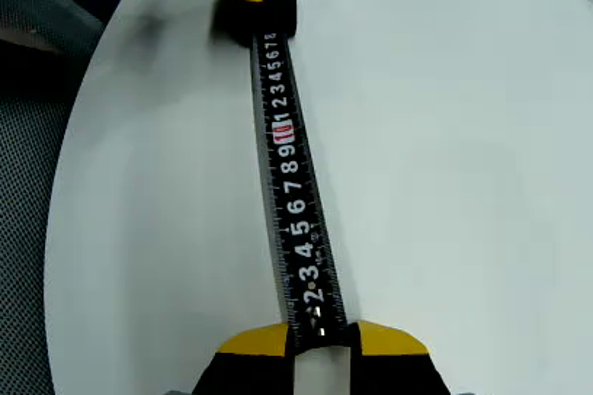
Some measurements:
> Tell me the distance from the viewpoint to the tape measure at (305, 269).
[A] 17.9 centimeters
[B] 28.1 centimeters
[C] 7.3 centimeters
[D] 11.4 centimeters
D
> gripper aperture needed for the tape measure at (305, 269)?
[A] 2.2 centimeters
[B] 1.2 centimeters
A
